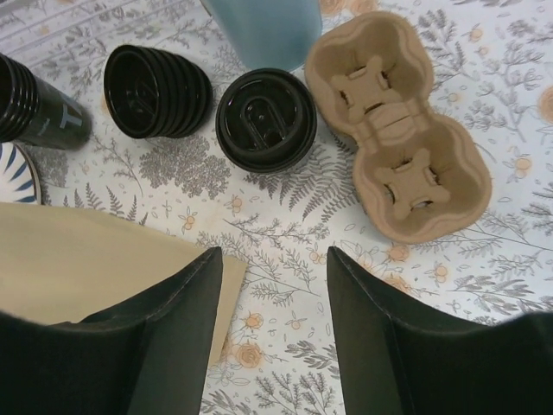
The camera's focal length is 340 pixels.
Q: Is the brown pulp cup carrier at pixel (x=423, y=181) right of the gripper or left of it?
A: Right, that's it.
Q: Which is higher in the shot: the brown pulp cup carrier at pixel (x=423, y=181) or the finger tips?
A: The brown pulp cup carrier at pixel (x=423, y=181) is higher in the shot.
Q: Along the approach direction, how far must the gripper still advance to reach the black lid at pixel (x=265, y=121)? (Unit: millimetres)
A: The black lid at pixel (x=265, y=121): 155 millimetres.
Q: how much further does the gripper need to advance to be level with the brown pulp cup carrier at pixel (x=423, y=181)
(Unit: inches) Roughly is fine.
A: Something like 6 inches.
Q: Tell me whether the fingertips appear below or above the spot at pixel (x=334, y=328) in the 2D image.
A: In the 2D image, the fingertips are above the spot at pixel (x=334, y=328).
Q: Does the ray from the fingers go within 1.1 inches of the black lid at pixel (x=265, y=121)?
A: no
